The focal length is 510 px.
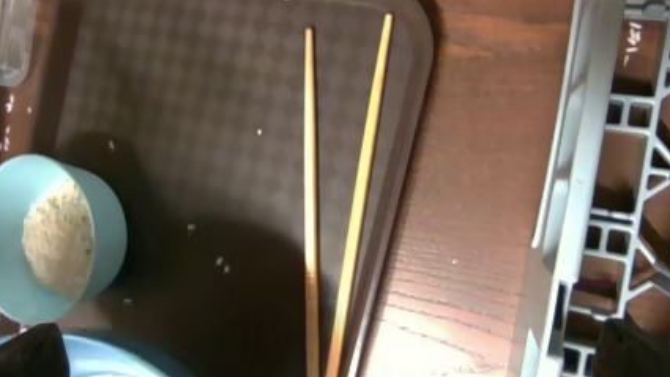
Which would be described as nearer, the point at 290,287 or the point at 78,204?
the point at 290,287

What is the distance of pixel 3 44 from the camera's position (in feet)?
1.30

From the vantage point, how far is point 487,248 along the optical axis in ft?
1.00

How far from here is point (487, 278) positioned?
304 mm

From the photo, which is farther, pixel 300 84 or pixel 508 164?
pixel 300 84

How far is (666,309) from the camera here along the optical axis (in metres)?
0.27

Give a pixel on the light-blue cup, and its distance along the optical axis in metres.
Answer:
(48,237), 0.402 metres

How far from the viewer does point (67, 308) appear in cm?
38.0

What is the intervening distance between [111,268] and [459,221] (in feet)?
0.81

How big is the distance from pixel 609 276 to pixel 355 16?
21.3cm

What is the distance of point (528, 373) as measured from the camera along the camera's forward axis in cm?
24.0

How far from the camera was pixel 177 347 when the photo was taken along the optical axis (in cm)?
37.2

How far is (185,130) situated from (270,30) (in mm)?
95

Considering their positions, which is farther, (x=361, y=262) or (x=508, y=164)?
(x=361, y=262)

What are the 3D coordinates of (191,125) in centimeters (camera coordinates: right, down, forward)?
(-10.3, -4.6, 36.8)

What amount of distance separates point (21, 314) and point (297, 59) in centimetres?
27.1

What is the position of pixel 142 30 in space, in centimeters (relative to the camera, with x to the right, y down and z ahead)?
(-14.5, -11.9, 38.2)

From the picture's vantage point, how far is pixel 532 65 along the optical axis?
295 mm
